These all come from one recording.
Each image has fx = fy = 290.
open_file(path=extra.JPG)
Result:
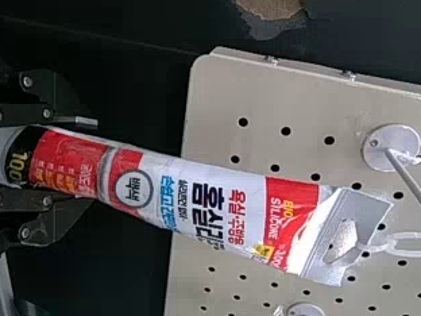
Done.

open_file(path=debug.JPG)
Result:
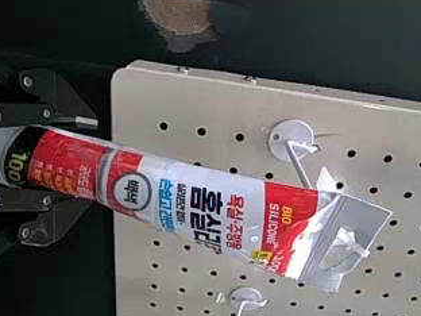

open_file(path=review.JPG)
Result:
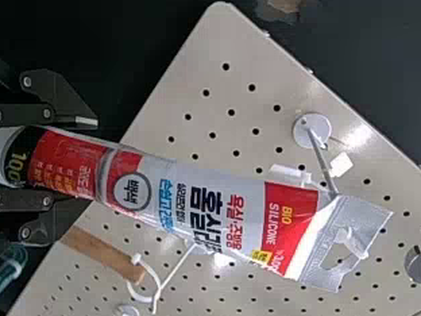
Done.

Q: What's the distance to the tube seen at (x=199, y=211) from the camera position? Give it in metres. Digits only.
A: 0.11
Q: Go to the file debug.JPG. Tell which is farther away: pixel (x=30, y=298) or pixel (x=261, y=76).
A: pixel (x=30, y=298)
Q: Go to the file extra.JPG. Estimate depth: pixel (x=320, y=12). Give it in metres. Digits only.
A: 0.20
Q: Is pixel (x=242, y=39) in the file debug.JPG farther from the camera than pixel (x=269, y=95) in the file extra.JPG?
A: yes
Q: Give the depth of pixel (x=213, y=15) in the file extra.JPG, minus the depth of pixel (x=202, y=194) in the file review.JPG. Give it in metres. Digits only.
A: 0.11
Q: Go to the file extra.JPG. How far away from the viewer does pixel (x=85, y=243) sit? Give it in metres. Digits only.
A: 0.32
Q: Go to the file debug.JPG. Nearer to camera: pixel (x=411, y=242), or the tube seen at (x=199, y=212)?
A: tube seen at (x=199, y=212)
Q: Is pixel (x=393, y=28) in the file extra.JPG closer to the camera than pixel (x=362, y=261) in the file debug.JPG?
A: yes
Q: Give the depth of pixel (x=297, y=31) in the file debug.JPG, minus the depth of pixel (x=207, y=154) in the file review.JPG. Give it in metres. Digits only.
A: -0.06
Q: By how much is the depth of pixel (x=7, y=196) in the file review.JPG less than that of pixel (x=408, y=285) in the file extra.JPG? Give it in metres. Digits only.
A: 0.13
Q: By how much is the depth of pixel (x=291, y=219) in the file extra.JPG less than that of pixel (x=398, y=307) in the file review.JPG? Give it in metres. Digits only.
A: 0.24
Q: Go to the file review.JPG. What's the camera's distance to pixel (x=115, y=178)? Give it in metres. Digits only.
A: 0.11
